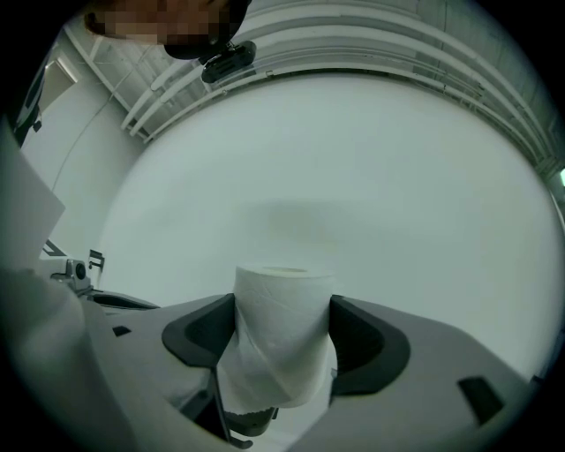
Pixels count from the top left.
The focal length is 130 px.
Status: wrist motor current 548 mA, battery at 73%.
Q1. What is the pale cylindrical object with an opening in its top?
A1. a roll of white paper

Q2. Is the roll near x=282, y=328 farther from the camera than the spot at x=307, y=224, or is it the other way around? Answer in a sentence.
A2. Of the two, the roll near x=282, y=328 and the spot at x=307, y=224, the farther is the spot at x=307, y=224.

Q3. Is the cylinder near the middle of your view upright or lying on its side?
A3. upright

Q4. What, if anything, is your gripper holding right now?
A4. My gripper is holding a white paper roll between its two jaws.

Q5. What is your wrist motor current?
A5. 548 mA

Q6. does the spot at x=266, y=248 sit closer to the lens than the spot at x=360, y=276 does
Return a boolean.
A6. False

